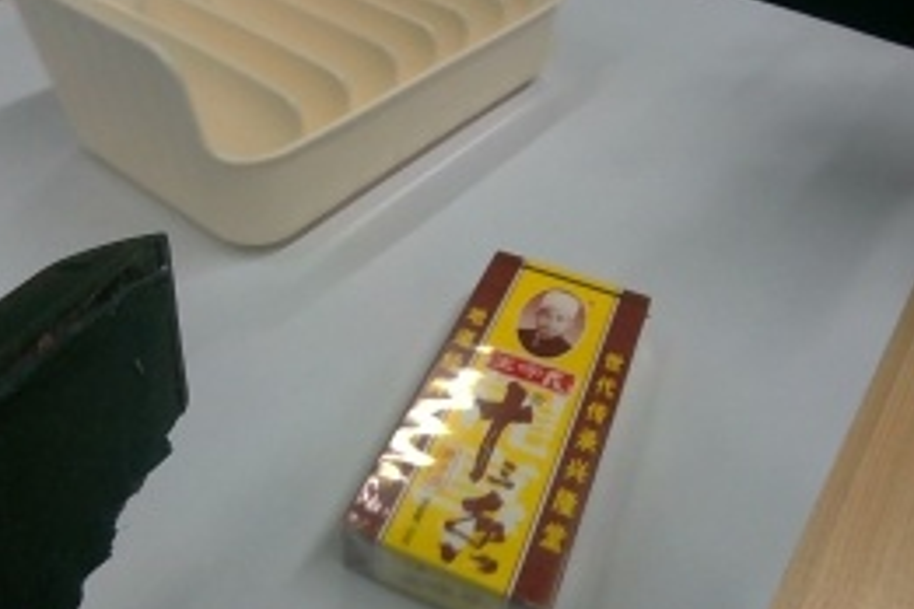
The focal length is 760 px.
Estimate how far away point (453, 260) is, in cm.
31.1
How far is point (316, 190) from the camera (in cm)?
30.1
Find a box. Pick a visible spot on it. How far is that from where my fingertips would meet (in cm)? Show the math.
Where the fingertips would meet: at (551, 252), depth ≈ 11.2 cm
Box: at (464, 509), depth ≈ 20.4 cm
Forward = object depth - fingertip depth = 20.4 - 11.2 = 9.2 cm
Right of the fingertips ≈ -1.5 cm
Down from the fingertips ≈ 7.1 cm
Distance = √(forward² + right² + down²) = √(9.2² + (-1.5)² + 7.1²) = 11.7 cm
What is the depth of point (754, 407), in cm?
26.7
